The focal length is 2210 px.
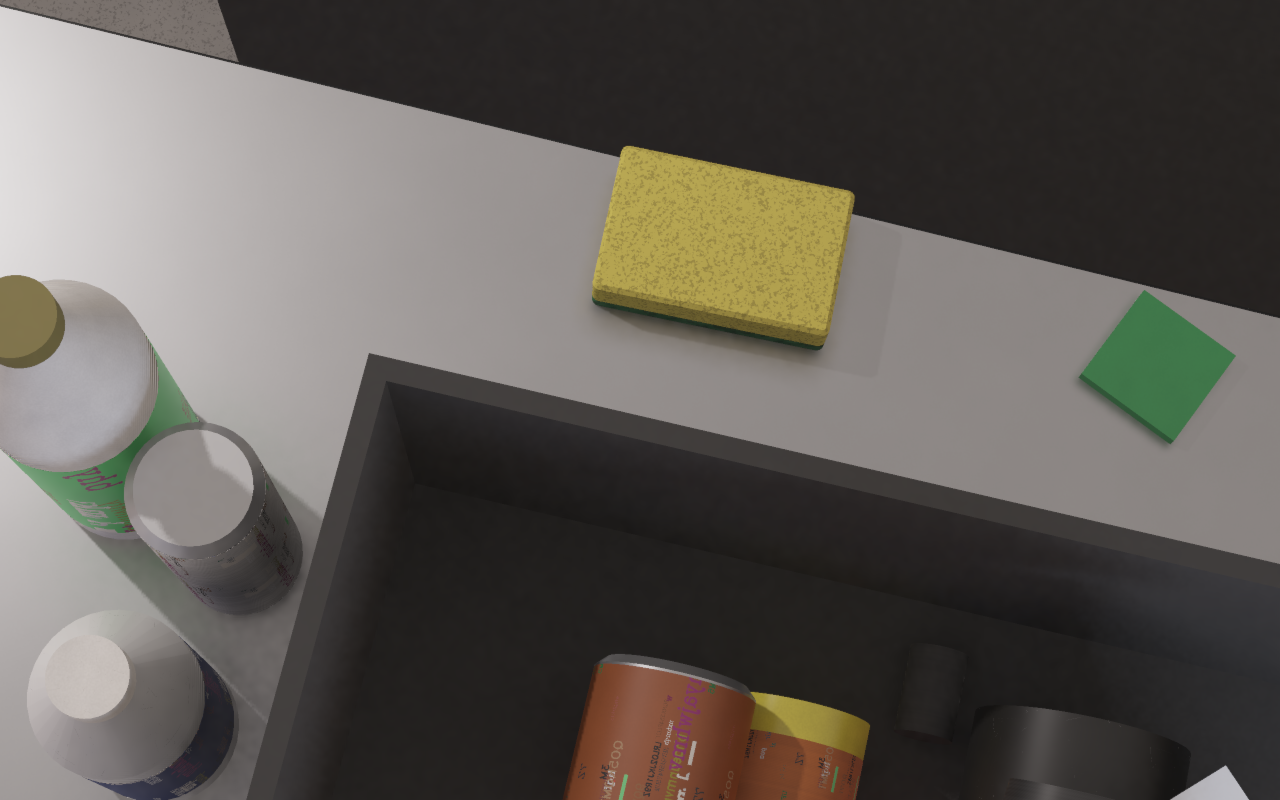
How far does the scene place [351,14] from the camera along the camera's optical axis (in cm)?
163.6

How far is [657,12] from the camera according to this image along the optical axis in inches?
59.29

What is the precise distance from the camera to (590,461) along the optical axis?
0.851m

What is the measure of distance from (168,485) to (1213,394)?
466 millimetres

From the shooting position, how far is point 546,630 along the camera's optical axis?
3.117ft

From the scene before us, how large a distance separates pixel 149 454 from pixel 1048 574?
348mm

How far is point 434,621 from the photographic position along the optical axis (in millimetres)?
949

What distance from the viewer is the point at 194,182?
100.1 centimetres

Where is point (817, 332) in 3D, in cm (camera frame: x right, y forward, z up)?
(7.8, 96.6, 3.0)

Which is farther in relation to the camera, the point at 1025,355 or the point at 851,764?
the point at 1025,355

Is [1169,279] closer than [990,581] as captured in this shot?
No

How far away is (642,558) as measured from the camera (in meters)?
0.960

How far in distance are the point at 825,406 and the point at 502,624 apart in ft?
0.569

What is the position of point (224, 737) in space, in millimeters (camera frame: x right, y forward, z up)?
(-170, 903, -138)

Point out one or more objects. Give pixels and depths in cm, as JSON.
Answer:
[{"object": "can", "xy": [214, 517], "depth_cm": 82.5}, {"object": "sponge", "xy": [723, 248], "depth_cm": 97.4}]

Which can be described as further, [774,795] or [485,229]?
[485,229]

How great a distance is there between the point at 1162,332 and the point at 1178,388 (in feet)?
0.087

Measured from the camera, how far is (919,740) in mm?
943
